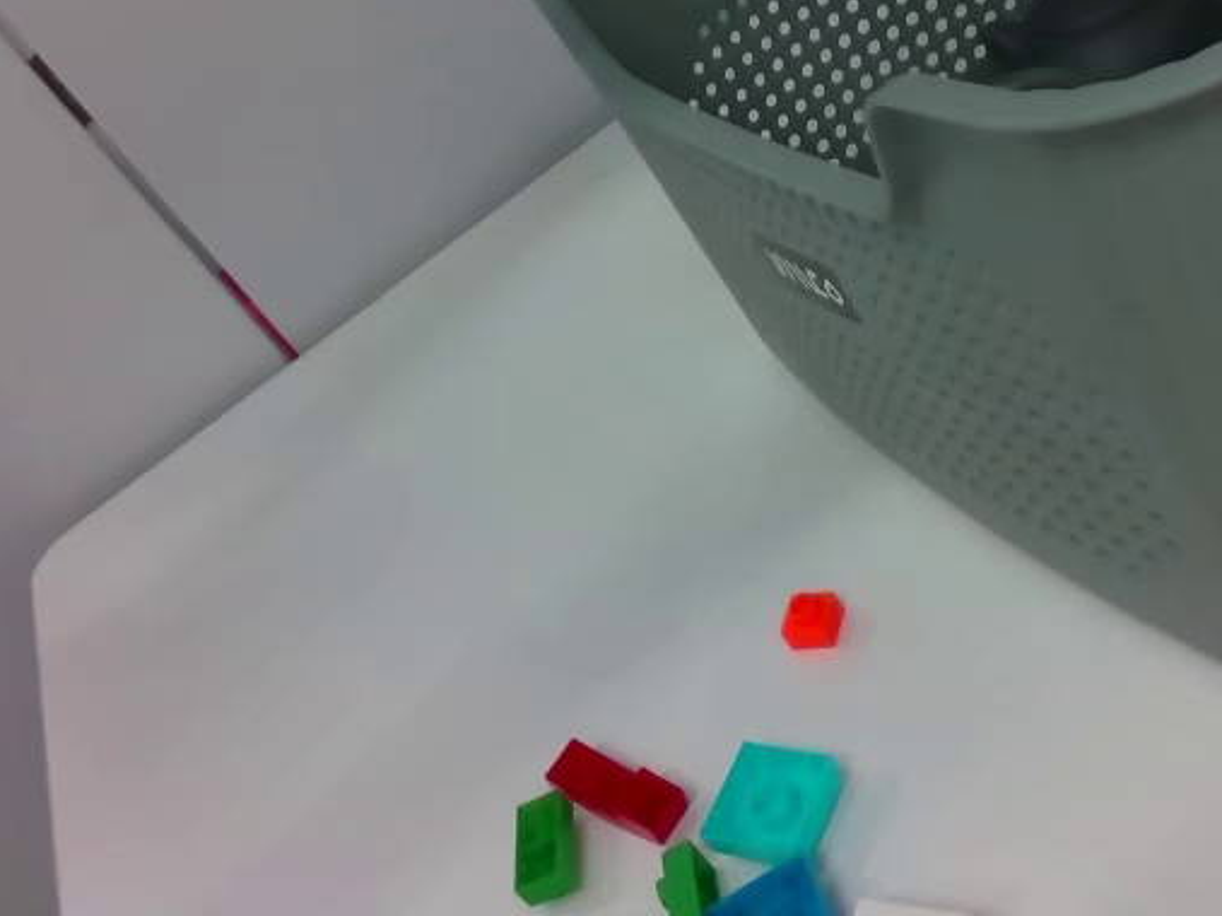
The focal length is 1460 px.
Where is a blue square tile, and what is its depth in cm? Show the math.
Position in the image: (772, 808)
Edge pixels: (752, 859), (795, 751)
Size in the image = √((795 − 752)² + (859 − 751)²) = 116 px
Physical size ≈ 3.3 cm
Distance = focal length × physical size / size in the image = 1460 × 3.3 / 116 = 41.5 cm
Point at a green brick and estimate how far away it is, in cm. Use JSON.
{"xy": [548, 868], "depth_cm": 43.7}
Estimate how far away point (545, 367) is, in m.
0.685
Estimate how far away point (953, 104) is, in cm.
26.6
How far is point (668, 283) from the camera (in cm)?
68.8
